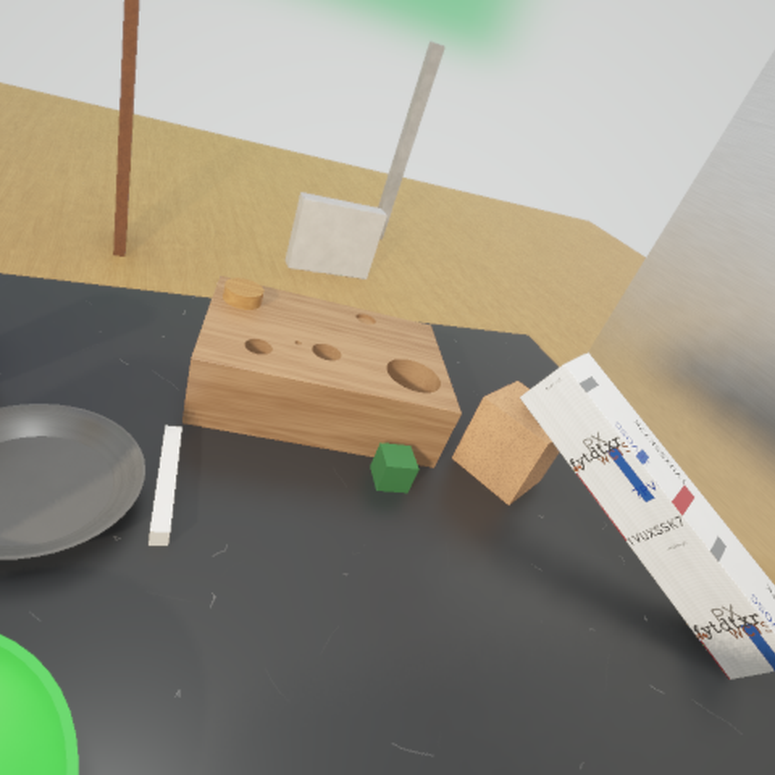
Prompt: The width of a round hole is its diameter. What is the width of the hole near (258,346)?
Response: 2.3 centimeters

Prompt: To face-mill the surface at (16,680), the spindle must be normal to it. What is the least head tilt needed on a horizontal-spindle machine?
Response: 31 deg

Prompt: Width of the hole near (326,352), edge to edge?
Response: 2.6 centimeters

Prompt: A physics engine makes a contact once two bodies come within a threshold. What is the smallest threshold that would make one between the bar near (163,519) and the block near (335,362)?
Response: 2.0 centimeters

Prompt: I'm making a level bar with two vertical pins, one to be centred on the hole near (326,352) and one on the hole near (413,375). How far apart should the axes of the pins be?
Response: 7.9 centimeters

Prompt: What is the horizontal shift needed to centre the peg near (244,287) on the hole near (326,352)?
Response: 9.8 centimeters

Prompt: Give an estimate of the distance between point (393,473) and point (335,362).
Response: 10.4 centimeters

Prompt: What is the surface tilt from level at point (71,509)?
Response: 0 deg

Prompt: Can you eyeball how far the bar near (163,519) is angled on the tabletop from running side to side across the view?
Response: 77 deg

